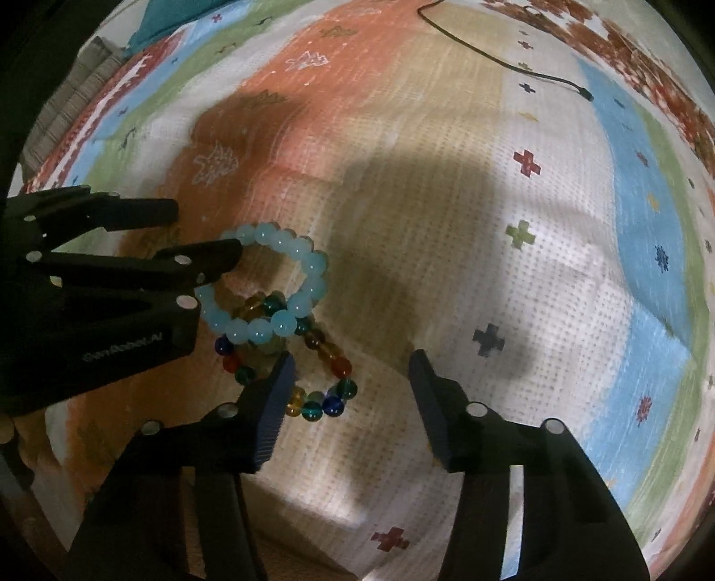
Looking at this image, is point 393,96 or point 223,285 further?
point 393,96

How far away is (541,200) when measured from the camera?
124 mm

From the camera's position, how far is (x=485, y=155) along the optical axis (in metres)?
0.134

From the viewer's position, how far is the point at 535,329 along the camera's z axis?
11.0 centimetres

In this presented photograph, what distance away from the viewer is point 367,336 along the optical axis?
121 mm

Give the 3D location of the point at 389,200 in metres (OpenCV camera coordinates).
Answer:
(0.017, -0.046, 0.133)

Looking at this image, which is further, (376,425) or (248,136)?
(248,136)

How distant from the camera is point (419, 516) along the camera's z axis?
0.096 meters

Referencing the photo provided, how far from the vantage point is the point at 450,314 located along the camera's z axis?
0.389ft

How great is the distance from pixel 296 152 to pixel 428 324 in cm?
12.1

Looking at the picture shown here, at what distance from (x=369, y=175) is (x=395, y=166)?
0.60 inches

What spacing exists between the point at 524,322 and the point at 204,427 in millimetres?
135

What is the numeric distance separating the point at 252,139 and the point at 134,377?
0.537 feet

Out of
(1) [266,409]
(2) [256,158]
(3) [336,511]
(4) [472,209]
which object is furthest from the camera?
(2) [256,158]

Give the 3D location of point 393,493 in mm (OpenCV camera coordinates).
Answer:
(17, 92, 101)

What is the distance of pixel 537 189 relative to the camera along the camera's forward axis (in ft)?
0.414

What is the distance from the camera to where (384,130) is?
143 mm

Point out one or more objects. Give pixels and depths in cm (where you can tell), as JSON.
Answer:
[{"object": "multicolored glass bead bracelet", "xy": [322, 380]}, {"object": "cloth", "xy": [447, 201], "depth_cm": 12.9}]
